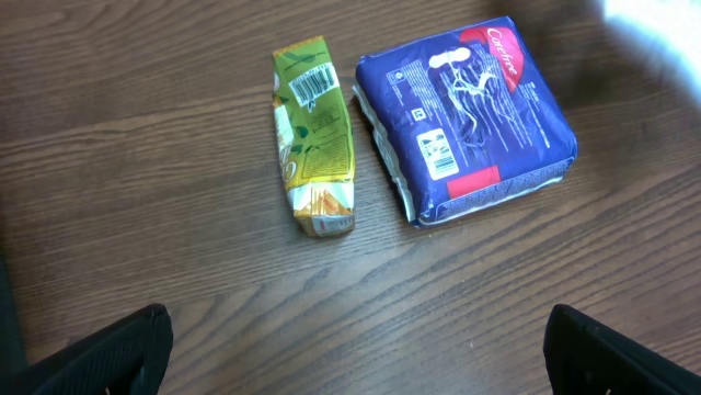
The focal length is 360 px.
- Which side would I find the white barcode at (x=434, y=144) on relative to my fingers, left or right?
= right
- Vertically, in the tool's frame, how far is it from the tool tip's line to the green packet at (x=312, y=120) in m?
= 0.014 up
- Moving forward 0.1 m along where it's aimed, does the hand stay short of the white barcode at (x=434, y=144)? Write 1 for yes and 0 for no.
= 1
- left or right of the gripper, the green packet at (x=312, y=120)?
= left
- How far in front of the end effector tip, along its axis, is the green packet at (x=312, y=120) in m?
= 0.168
